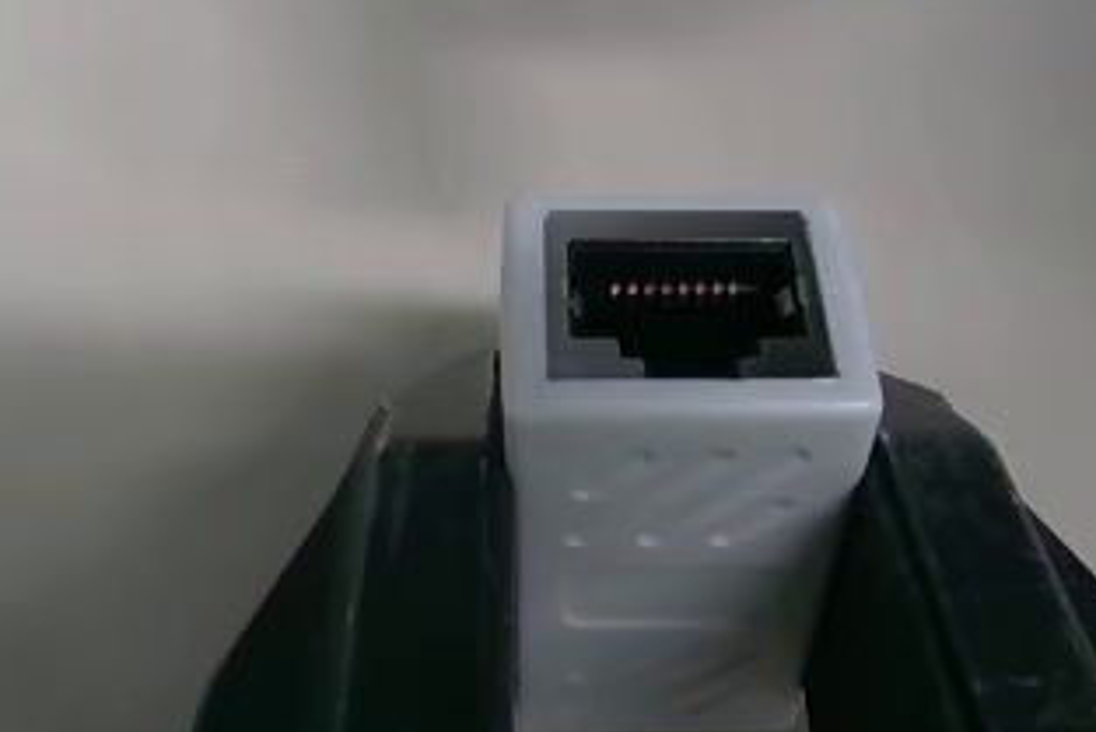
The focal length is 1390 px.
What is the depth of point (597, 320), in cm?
8.2
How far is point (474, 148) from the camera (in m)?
0.121
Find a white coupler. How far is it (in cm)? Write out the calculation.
Pixel: (677, 450)
Opposite edges: (509, 467), (863, 467)
Size in pixels = 863 - 509 = 354 px
Actual size ≈ 2.0 cm
Distance from the camera = focal length * actual size / size in pixels = 1390 * 2.0 / 354 = 7.9 cm
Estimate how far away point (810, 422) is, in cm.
7.4
